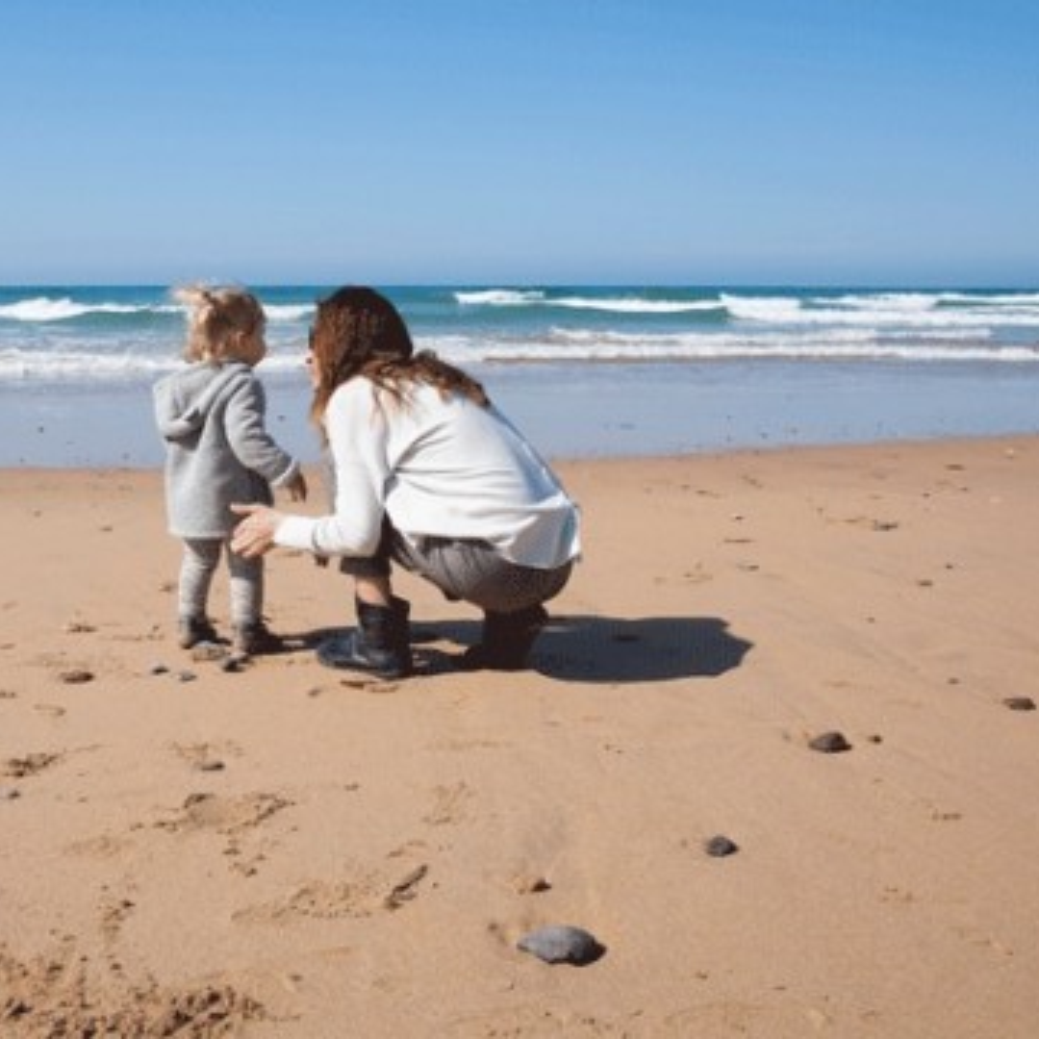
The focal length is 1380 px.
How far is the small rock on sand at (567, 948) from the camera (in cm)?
265.4
